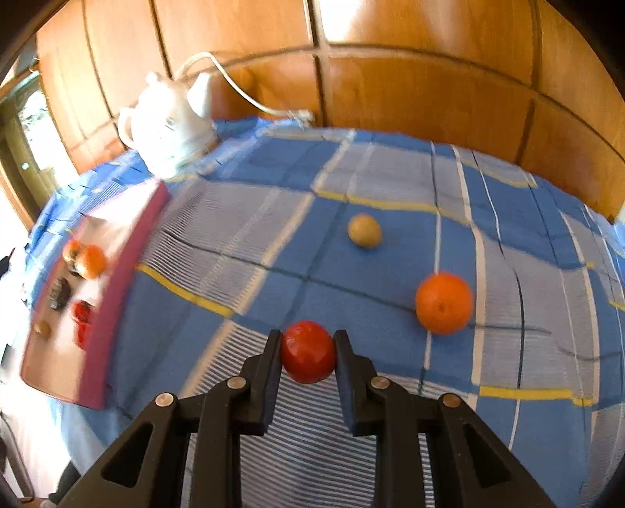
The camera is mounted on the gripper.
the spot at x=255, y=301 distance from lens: 171 millimeters
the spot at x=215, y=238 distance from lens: 217 millimeters
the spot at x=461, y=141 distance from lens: 314 millimeters
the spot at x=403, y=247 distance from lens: 188 millimeters
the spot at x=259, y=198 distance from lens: 249 millimeters
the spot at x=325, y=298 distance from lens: 168 millimeters
